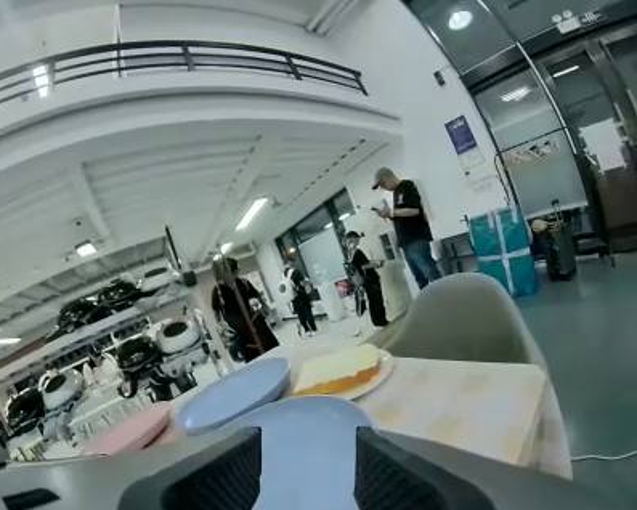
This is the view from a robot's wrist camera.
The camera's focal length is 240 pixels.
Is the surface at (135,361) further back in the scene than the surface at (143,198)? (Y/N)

N.

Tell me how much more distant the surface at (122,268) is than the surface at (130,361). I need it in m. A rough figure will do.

0.5 metres.

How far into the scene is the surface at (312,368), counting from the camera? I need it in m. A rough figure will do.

0.4 metres.

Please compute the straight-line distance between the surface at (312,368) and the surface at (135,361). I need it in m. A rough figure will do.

1.5 metres.

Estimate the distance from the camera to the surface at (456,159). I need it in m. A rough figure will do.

3.0 metres.

